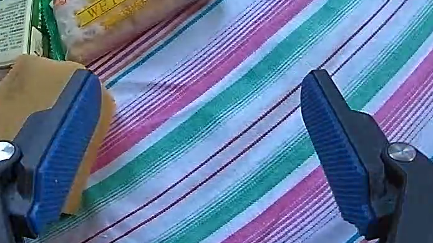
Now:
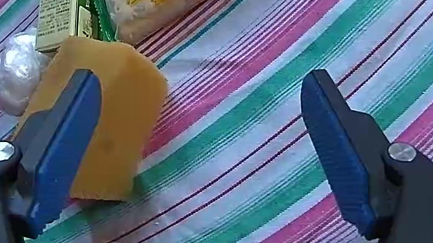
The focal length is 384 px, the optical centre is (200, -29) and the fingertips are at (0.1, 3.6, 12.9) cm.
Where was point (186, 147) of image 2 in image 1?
[132, 164]
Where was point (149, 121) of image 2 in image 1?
[98, 138]
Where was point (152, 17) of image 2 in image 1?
[101, 40]
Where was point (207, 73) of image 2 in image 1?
[152, 94]
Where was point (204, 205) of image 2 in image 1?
[150, 218]
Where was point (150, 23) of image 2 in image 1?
[99, 46]
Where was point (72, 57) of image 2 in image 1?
[28, 74]
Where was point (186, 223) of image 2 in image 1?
[133, 235]
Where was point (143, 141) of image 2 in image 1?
[92, 157]
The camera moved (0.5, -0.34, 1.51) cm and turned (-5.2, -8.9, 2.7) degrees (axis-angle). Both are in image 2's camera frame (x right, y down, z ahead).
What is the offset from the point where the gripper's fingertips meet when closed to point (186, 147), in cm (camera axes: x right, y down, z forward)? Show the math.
Same point in image 1: (132, 164)
Lens distortion: too large to triangulate
Estimated depth ~ 18.1 cm
Right of the camera ~ -0.7 cm
Down from the camera ~ 9.0 cm
From the fingertips = (right, down, depth) - fingertips = (-0.7, 9.0, 18.1) - (0.1, 3.6, 12.9) = (-0.8, 5.4, 5.2) cm
If I closed now, would that point be between the fingertips? no
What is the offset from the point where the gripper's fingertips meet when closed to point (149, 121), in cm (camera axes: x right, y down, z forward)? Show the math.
Same point in image 1: (98, 138)
Lens distortion: too large to triangulate
Estimated depth ~ 18.6 cm
Right of the camera ~ -2.6 cm
Down from the camera ~ 7.7 cm
From the fingertips = (right, down, depth) - fingertips = (-2.6, 7.7, 18.6) - (0.1, 3.6, 12.9) = (-2.7, 4.1, 5.7) cm
If I closed now, would that point be between the fingertips? no
